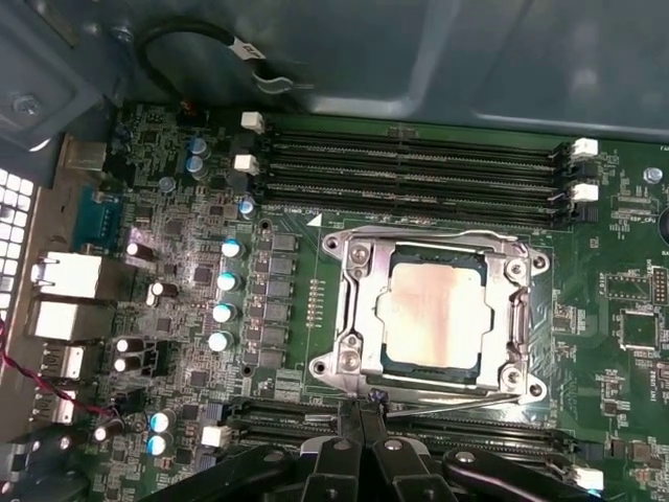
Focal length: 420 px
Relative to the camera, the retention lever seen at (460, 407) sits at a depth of 178 mm.
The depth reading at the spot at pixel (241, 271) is 192 mm.
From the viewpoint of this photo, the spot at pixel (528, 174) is 192 mm away.
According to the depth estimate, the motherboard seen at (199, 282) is 192 mm from the camera.
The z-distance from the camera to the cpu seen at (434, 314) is 179 mm.
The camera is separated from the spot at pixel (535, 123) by 192 mm.
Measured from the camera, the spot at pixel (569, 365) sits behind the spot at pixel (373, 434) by 58 mm.
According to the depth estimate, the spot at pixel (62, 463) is 176 mm from the camera.
